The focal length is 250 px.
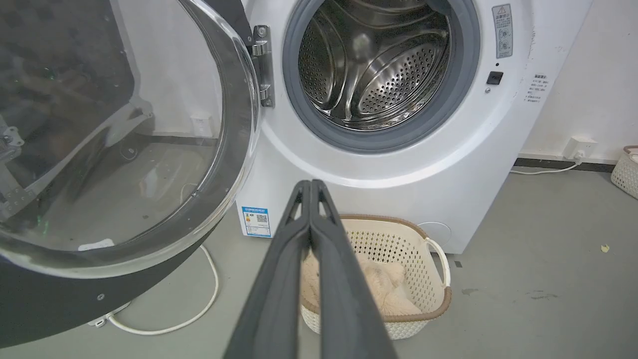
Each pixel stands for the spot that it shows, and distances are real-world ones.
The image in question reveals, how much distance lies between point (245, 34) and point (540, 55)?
459mm

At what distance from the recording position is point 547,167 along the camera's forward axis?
3.397 ft

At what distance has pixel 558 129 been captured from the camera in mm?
965

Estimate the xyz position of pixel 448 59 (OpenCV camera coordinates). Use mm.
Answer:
(235, -204, 430)

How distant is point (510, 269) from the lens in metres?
0.641

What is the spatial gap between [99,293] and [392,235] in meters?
0.544

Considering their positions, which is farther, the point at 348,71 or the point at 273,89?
the point at 348,71

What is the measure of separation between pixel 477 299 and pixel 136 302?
80.7cm

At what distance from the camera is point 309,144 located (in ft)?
1.710

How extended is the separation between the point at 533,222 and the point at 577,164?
498mm

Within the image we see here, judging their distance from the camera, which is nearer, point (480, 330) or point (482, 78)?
point (482, 78)

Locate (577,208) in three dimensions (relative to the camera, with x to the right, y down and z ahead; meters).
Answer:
(0.946, 0.128, 0.838)

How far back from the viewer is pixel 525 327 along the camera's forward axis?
0.518 m

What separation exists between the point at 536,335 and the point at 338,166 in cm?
57.4

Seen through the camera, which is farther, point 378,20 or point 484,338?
point 378,20

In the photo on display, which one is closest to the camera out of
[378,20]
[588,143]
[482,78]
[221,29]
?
[221,29]

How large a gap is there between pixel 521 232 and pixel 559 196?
325 millimetres

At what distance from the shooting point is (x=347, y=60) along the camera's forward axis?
75.8 centimetres

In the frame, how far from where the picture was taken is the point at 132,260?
220mm

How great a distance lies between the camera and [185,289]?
57.8 cm

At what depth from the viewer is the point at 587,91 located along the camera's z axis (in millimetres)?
869

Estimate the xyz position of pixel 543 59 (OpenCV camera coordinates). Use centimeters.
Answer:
(36.0, -18.1, 36.9)

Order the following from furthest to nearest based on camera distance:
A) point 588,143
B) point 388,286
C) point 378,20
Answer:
point 588,143 > point 378,20 > point 388,286
